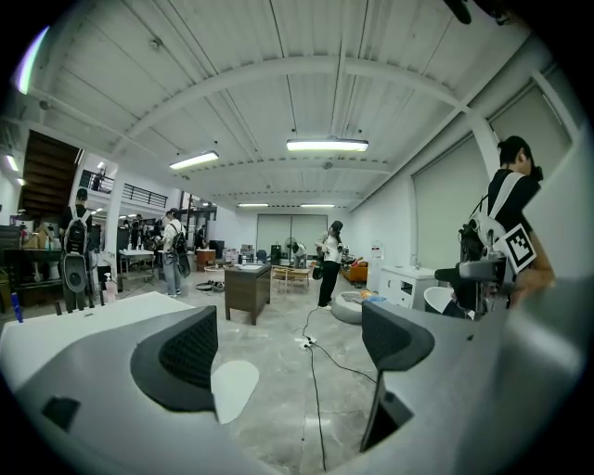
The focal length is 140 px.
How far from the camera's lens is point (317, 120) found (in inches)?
63.20

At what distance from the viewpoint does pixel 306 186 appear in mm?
3992

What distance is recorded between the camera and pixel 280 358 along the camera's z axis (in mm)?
1103

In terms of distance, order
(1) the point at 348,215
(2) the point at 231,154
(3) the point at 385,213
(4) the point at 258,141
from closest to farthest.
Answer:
(4) the point at 258,141
(2) the point at 231,154
(3) the point at 385,213
(1) the point at 348,215

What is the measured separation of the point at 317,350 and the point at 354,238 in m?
4.423

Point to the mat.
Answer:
(232,389)

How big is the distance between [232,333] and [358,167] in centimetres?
346.1

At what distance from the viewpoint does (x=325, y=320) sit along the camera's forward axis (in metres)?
1.866

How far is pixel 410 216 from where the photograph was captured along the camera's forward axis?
84.98 inches

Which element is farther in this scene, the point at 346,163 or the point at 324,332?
the point at 346,163

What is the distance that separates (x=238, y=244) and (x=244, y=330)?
159.22 inches

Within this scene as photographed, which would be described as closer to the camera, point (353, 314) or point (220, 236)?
point (353, 314)

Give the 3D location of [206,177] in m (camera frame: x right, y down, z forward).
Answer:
(-2.162, -1.546, 3.017)

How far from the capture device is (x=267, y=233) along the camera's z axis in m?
5.223

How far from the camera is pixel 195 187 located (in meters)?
3.761

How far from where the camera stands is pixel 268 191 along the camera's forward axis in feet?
14.867

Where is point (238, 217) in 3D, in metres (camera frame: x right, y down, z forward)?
(-2.132, -0.844, 5.197)

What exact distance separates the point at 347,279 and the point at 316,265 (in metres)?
2.452
